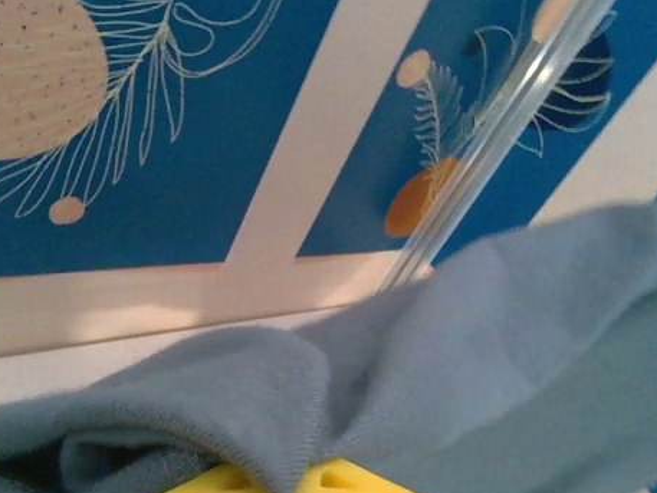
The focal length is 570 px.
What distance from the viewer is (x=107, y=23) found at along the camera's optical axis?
1.519 feet

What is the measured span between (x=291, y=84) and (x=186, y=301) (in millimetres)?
329

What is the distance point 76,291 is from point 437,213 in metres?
0.593

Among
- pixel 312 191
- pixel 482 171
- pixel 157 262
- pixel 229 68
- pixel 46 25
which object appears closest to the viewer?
pixel 46 25

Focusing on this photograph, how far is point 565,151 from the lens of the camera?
84.9cm

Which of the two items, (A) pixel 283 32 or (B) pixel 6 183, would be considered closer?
(B) pixel 6 183

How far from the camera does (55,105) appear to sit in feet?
1.580

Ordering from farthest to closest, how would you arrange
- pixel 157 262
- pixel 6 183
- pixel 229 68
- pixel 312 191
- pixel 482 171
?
pixel 482 171 → pixel 312 191 → pixel 157 262 → pixel 229 68 → pixel 6 183

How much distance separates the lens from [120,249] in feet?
2.080

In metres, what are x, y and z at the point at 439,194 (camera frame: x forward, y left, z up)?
(0.959, -0.181, 0.085)

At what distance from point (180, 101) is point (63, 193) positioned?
147 millimetres

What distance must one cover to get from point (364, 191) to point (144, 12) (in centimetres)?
42.9

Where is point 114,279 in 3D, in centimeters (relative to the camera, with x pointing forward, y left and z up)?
(66.0, 25.8, -4.0)

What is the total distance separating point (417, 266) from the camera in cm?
102.7

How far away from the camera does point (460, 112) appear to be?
838mm

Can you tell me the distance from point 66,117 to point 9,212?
11.3cm

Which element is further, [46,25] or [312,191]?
[312,191]

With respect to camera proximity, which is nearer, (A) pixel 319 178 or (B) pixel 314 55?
(B) pixel 314 55

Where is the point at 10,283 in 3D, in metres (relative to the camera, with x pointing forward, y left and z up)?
(0.575, 0.340, -0.040)

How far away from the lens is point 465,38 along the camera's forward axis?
0.737 meters

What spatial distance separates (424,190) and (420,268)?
0.165m

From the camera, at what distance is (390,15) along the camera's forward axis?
0.638 meters

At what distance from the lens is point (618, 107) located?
31.37 inches
